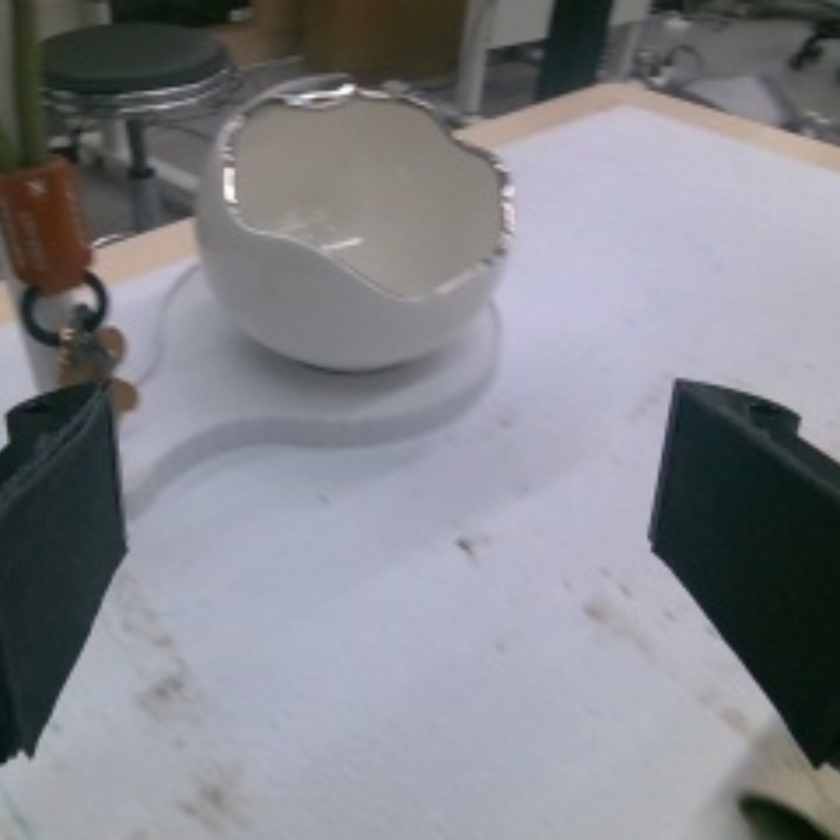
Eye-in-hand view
Give your best guess for how wide the white egg-shaped bowl is. Answer: 12.5 cm
How far is the white egg-shaped bowl from where the picture was taken? Answer: 37.0 cm
